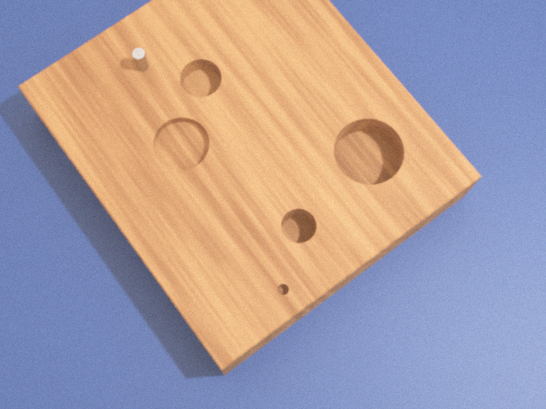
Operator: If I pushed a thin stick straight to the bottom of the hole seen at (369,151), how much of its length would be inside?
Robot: ~1.3 cm
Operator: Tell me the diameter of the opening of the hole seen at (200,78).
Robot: ~1.6 cm
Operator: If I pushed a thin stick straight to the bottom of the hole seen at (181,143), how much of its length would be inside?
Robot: ~0.4 cm
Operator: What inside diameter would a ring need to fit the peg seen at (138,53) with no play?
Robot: ~0.5 cm
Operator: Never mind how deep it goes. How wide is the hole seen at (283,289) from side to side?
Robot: ~0.4 cm
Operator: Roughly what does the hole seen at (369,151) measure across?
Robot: ~2.6 cm
